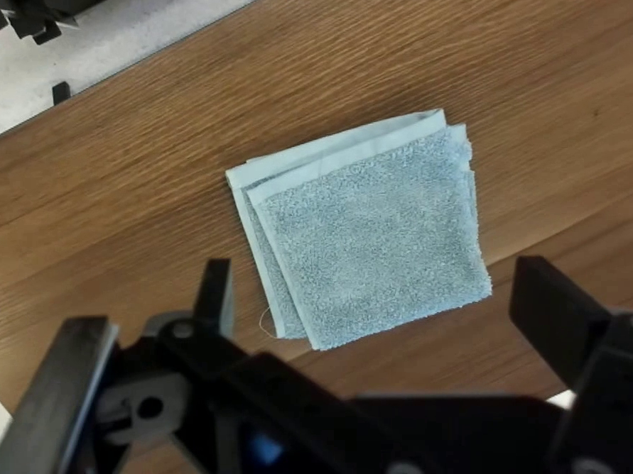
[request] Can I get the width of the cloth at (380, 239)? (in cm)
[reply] 18.8 centimeters
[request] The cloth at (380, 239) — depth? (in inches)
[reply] 16.8 inches
